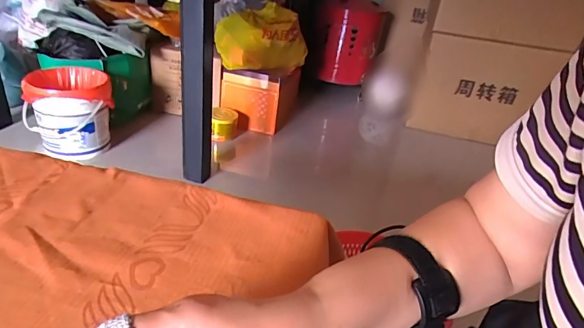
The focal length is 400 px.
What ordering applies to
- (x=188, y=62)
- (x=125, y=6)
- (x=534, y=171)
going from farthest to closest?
(x=125, y=6) → (x=188, y=62) → (x=534, y=171)

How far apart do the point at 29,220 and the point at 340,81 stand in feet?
6.954

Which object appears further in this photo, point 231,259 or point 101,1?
point 101,1

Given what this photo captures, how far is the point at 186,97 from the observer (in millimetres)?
1291

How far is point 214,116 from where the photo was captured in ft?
5.498

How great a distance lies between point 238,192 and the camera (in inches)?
73.31

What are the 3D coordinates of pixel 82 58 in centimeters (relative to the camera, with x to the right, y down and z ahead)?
(-76.1, -38.3, 142.5)

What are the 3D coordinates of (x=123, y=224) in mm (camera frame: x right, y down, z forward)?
(-167, 60, 384)

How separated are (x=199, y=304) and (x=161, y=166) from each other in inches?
58.63

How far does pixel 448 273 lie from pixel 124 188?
0.332 meters

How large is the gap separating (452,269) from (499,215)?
5.3cm

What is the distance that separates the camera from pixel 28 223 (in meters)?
0.363

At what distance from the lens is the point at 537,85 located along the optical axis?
1.876 m

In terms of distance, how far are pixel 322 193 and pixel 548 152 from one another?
1.876 meters

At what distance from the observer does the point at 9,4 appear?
171.8 centimetres

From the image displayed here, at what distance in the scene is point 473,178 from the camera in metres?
2.357

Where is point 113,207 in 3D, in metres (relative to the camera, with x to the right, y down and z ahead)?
(-0.184, 0.045, 0.401)

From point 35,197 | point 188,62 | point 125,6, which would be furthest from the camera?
point 125,6

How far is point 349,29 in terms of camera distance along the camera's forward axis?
2.119 m

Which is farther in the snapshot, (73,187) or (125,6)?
(125,6)

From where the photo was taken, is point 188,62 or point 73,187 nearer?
point 73,187

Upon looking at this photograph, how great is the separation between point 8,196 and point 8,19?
1.805m

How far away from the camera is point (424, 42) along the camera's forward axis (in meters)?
2.196
